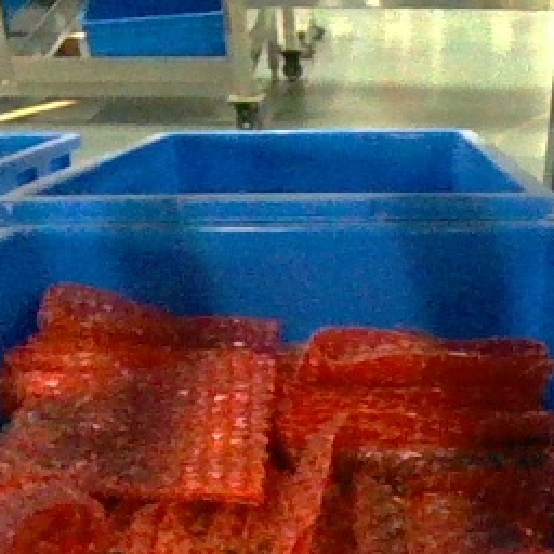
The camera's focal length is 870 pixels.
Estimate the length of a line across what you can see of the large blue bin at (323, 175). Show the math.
Real span: about 34.7 cm
Edge pixels: (48, 178), (526, 173)
Span in pixels = sqrt((526 - 48)^2 + (178 - 173)^2) = 478 px
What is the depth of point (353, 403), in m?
0.441
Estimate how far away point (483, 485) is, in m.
0.430
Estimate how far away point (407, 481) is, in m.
0.424
